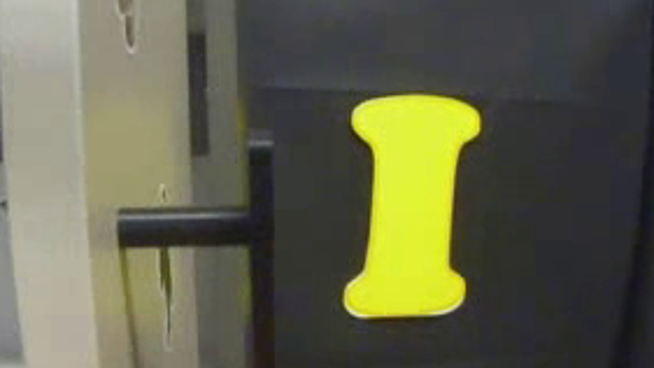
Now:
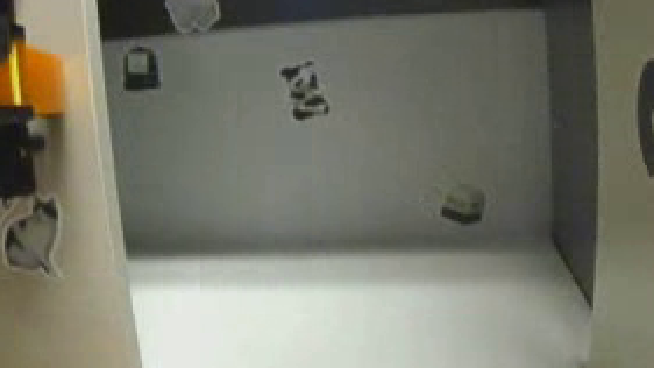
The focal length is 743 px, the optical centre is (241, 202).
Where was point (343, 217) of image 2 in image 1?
hidden
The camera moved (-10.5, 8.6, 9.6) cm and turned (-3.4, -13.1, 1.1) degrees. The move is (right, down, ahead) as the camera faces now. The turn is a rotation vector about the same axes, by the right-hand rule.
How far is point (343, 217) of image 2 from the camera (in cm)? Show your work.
Same point in image 1: hidden, so can't triangulate
Estimated depth ≈ 62.6 cm
